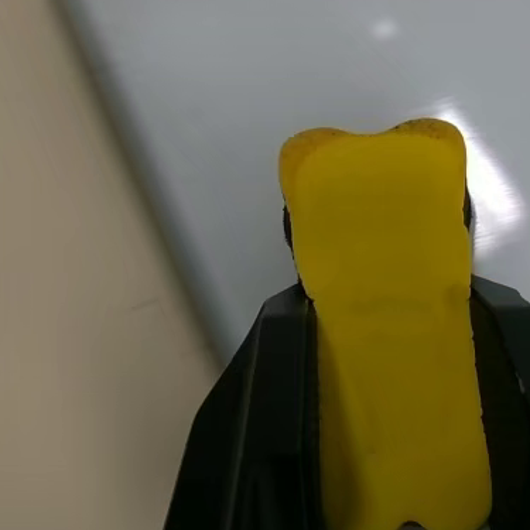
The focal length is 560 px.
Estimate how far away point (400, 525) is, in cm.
7.6
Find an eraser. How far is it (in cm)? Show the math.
Location: (383, 335)
Endpoints: (370, 135), (401, 526)
Apparent size = √((401 - 370)² + (526 - 135)²) = 392 px
True size ≈ 5.8 cm
Distance from the camera = focal length × true size / apparent size = 560 × 5.8 / 392 = 8.3 cm
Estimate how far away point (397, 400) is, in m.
0.079
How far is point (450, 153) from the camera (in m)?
0.091
